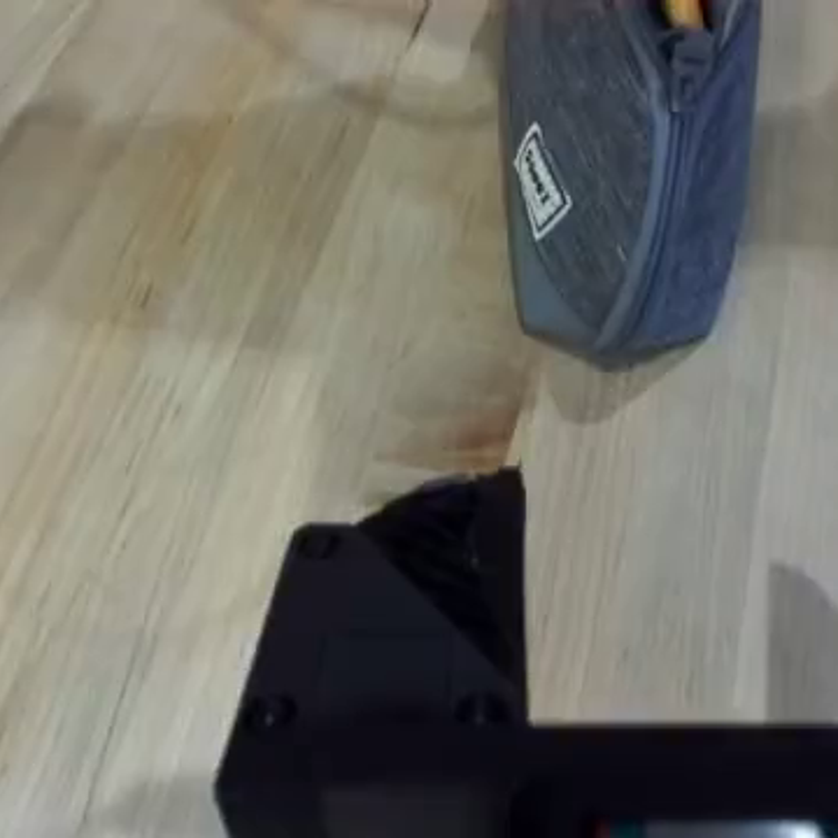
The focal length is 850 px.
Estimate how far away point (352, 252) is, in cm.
33.2
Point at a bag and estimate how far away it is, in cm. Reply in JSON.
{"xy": [631, 91], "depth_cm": 26.0}
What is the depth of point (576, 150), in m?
0.282
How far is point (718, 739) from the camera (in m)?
0.076
